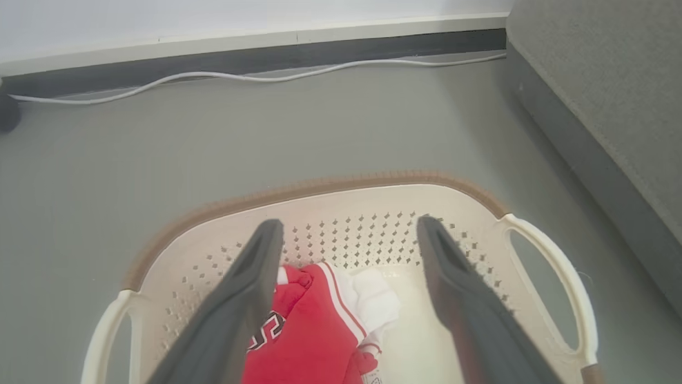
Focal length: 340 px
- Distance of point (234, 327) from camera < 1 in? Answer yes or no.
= No
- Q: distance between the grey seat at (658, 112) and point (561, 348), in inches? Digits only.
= 10.1
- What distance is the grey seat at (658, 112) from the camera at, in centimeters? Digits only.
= 30.1
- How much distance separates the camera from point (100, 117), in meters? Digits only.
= 0.545
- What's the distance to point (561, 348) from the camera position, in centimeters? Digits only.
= 21.2
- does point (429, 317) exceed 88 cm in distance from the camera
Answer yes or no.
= No
